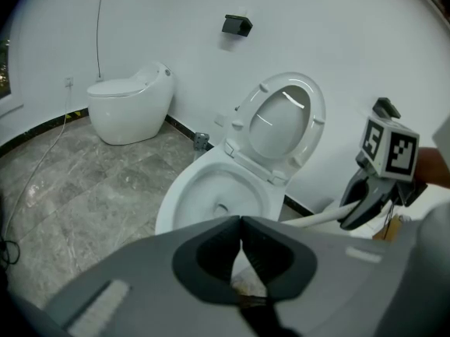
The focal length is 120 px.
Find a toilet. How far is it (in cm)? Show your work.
Pixel: (274, 133)
Opposite edges: (219, 144), (283, 199)
Size in the image = √((283 − 219)² + (199 − 144)²) = 84 px
Actual size ≈ 37.9 cm
Depth = focal length × actual size / size in the image = 120 × 37.9 / 84 = 54.1 cm
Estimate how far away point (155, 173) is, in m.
0.707
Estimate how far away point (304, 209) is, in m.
0.933
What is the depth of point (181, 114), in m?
1.098
